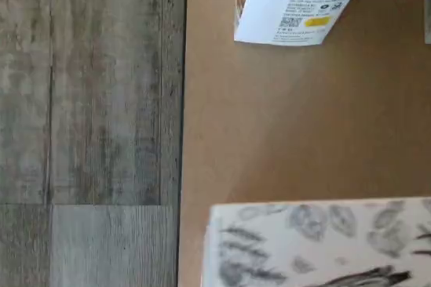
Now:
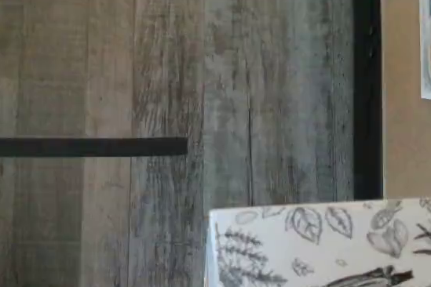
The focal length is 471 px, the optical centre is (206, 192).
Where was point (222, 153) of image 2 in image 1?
[13, 121]
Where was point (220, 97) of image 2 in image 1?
[14, 52]
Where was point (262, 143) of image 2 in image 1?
[66, 109]
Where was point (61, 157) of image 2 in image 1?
out of view
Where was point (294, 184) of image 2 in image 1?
[105, 162]
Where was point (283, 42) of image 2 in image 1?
out of view
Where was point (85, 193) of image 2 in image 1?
out of view
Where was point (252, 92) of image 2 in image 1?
[56, 45]
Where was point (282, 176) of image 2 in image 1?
[90, 152]
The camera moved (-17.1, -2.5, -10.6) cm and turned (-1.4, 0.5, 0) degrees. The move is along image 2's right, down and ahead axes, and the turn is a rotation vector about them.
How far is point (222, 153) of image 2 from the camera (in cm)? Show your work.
Match in image 1: (13, 121)
Lens distortion: small
Corrected for the turn = (13, 121) rotated by (1.4, -0.5, 0) degrees = (7, 109)
Shift in x = 7 - 222 = -215 px
Pixels from centre = 7 - 206 = -199 px
Depth = (focal length * move right - pixels from centre * move ahead) / shift = (471 * (-17.1) - (-199) * (-10.6)) / (-215) = (-8054.1 - 2109.4) / (-215) = -10163.5 / (-215) = 47.3 cm
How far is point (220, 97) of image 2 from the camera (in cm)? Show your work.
Match in image 1: (14, 52)
Lens distortion: small
Corrected for the turn = (14, 52) rotated by (1.4, -0.5, 0) degrees = (8, 39)
Shift in x = 8 - 220 = -212 px
Pixels from centre = 8 - 206 = -198 px
Depth = (focal length * move right - pixels from centre * move ahead) / shift = (471 * (-17.1) - (-198) * (-10.6)) / (-212) = (-8054.1 - 2098.8) / (-212) = -10152.9 / (-212) = 47.9 cm
